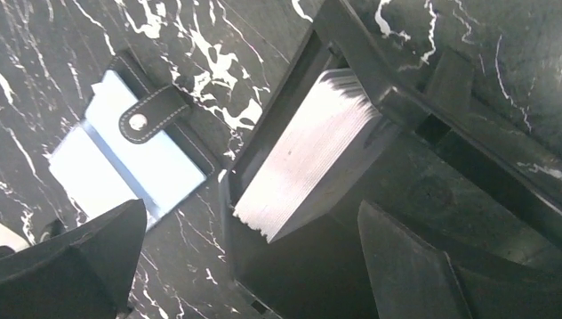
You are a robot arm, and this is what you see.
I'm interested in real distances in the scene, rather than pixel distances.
What is the distance between pixel (x=259, y=53) and pixel (x=341, y=308), measured point to point? No need to be exact. Tell me briefly. Answer: My estimate is 13 cm.
Give the 3D distance separating pixel (x=104, y=216) and pixel (x=255, y=51). No need to be exact. Tell me briefly. Answer: My estimate is 12 cm.
What depth would a depth sensor at the camera report for pixel (x=182, y=11)? No need to be exact. Tell me briefly. Answer: Approximately 21 cm.
Camera distance of pixel (x=255, y=51)? No need to be exact. Tell me briefly. Answer: Maybe 21 cm.
Give an estimate of the distance between pixel (x=182, y=11) and pixel (x=213, y=73). No need to be exact. Tell me briefly. Answer: Best guess: 4 cm.
